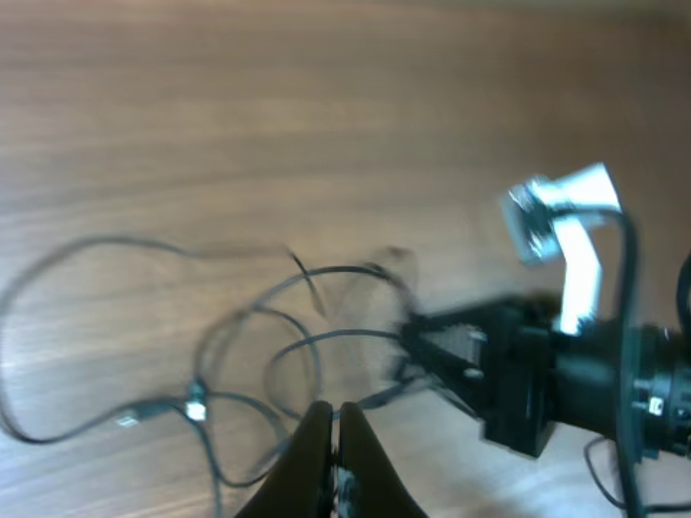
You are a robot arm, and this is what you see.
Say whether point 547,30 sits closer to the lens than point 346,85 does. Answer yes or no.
No

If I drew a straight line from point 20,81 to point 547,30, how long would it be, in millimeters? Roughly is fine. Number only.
682

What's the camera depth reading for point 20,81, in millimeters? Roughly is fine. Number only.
436

